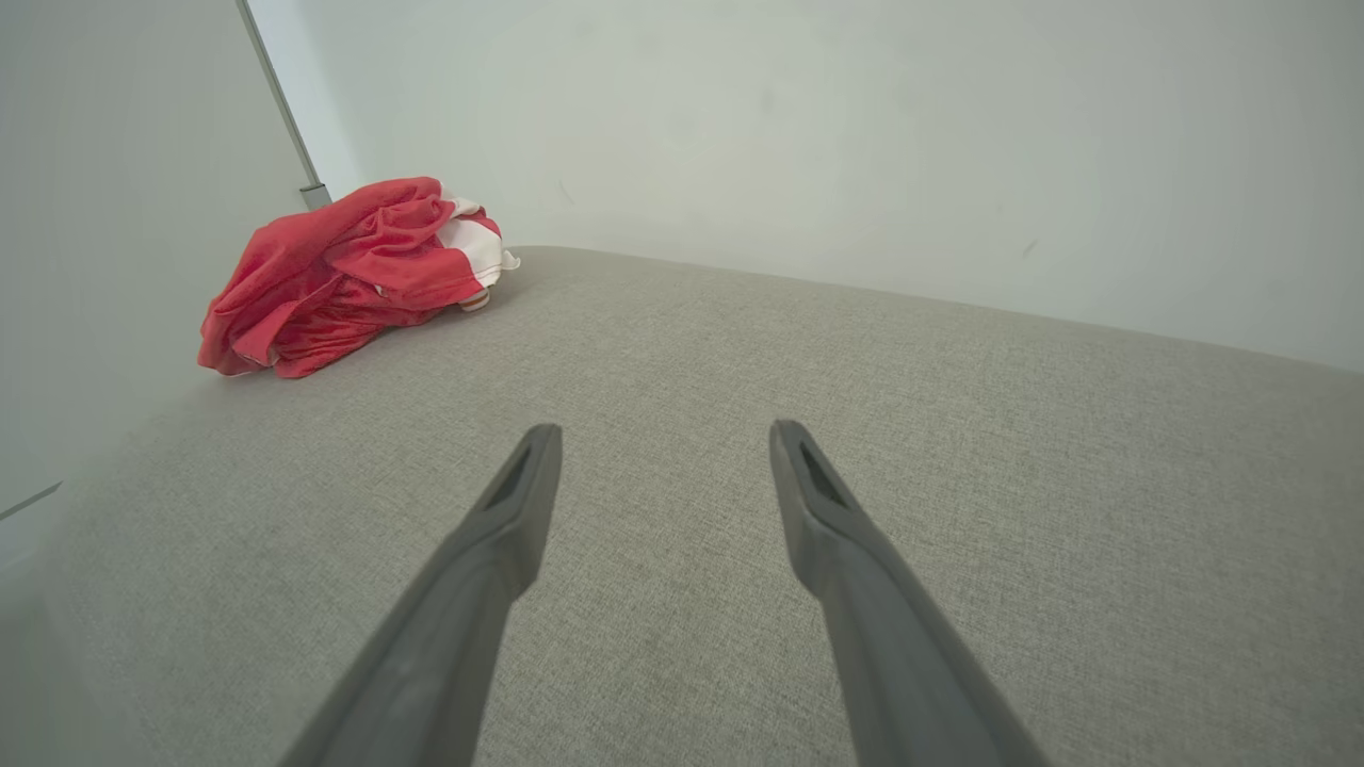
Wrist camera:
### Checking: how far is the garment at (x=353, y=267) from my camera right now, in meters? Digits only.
0.381

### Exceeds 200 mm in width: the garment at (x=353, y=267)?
Nope

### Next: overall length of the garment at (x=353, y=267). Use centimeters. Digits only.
23.3

